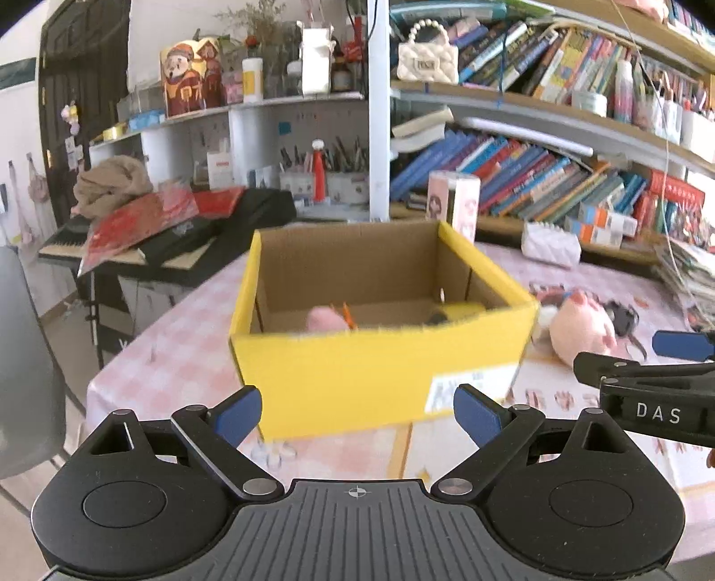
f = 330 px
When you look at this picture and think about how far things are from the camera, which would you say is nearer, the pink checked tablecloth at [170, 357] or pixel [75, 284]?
the pink checked tablecloth at [170, 357]
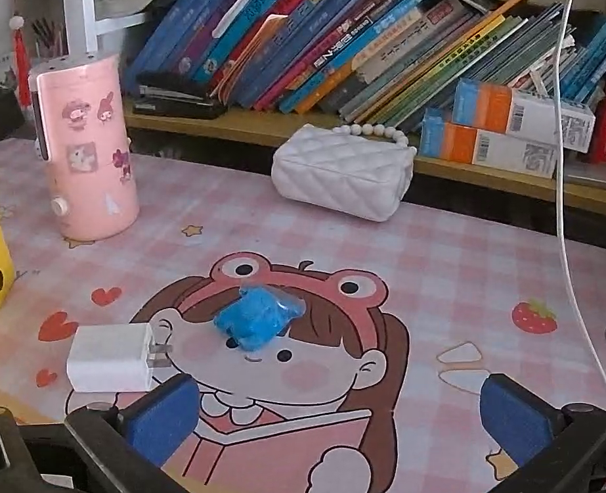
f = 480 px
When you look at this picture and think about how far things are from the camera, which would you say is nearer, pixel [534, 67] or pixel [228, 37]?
pixel [534, 67]
